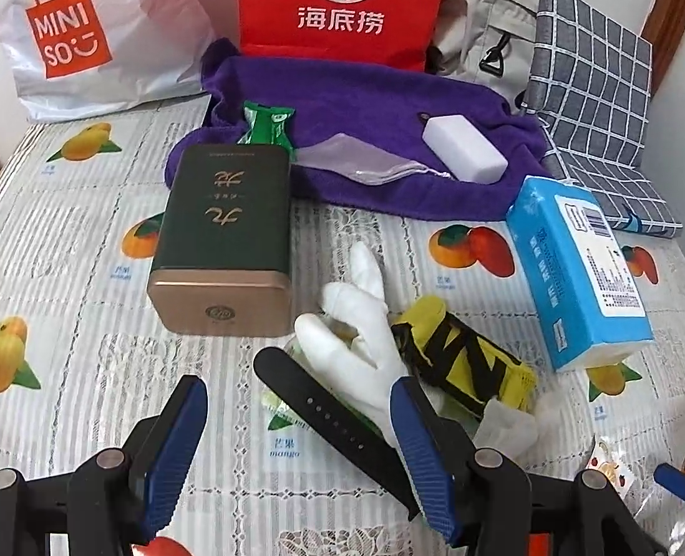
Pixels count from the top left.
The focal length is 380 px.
From the viewpoint of this shot, is pixel (244, 409) under 0.4 m away? Yes or no?
Yes

Of pixel (133, 11) and pixel (304, 351), which is a longer way from the camera? Answer in a sentence.
Between pixel (304, 351) and pixel (133, 11), the one that lies farther from the camera is pixel (133, 11).

Estimate the distance between the camera and pixel (304, 280). Answer in a sentence.
Pixel (304, 280) has a depth from the camera of 0.274 m.

How far into the scene is pixel (119, 310), counting from the camera? Answer in a sentence.
In camera coordinates, pixel (119, 310) has a depth of 0.234 m.

Along the viewing direction, how far away is pixel (216, 471)? Answer in a sentence.
The z-distance from the camera to pixel (216, 471) is 0.191 m.

If I'm looking through this camera, how far away is pixel (591, 393)? Answer in a sentence.
Pixel (591, 393) appears at a camera distance of 0.258 m.

How far apart are pixel (304, 351) and pixel (244, 409) in real space, point to point? Answer in a sentence.
From pixel (304, 351) to pixel (244, 409) it is 0.054 m.

